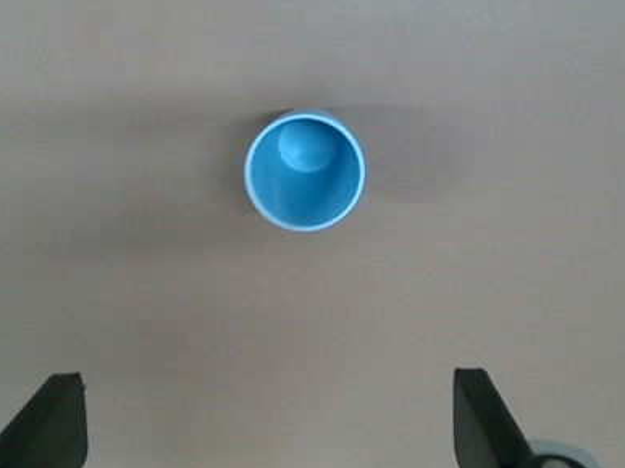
Q: teleop check: sideways distance from claw to the cup? No need to be exact.
A: Right by 9 mm.
Q: How far in front of the tool tip does the cup sit along the approach axis, ignoring sideways offset? No need to be exact.
A: 339 mm.
Q: Up or down, in the image from the gripper's camera, to point the fingers at the cup?
A: Up.
